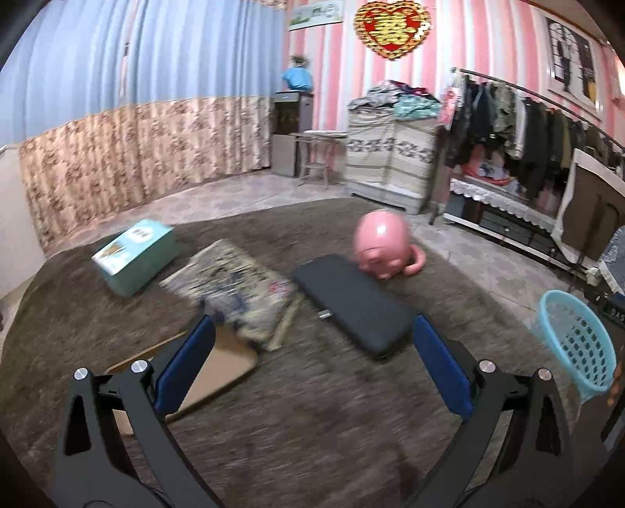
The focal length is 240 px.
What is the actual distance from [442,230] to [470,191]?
420 mm

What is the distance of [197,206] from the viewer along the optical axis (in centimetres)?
183.7

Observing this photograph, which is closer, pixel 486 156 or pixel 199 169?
pixel 486 156

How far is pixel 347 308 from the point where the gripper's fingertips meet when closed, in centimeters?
12.1

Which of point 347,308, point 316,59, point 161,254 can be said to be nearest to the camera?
point 347,308

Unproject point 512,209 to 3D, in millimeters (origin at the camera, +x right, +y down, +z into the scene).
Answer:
(1608, -313, 1429)

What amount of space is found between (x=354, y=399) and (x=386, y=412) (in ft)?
0.097

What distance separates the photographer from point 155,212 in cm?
172.1

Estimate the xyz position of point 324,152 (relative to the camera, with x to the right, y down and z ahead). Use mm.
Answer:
(129, -1069, 2536)

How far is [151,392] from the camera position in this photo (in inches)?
2.05

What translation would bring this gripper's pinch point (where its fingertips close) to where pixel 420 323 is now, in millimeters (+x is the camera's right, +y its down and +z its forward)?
(48, -1, -35)

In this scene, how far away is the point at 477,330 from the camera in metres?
0.224

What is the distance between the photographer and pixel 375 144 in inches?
73.09

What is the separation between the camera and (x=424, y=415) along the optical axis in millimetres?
147

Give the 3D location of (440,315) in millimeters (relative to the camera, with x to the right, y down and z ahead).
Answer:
(151, 78, 248)

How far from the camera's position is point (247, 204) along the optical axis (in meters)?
1.914

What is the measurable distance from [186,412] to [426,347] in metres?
0.181

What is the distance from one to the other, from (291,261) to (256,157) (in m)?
2.753

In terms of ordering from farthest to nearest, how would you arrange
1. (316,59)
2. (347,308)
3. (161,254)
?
(316,59) > (161,254) > (347,308)

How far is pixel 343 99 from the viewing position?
89.87 inches

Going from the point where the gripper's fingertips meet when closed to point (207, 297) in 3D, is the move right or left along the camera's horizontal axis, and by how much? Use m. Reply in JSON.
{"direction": "left", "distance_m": 0.096}

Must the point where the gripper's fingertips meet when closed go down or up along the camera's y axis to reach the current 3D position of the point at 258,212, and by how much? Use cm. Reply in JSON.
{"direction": "up", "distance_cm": 10.1}

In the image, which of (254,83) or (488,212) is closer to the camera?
(488,212)

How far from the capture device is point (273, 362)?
0.197 metres

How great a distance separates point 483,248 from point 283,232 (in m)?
1.741

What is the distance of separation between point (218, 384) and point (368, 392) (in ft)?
0.414
